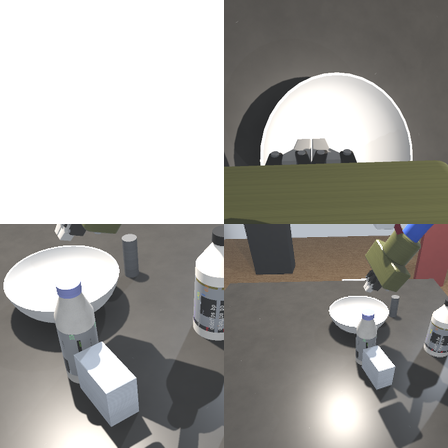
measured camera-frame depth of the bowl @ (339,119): 35.4 cm
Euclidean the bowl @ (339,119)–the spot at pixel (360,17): 15.9 cm
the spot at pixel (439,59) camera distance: 44.1 cm
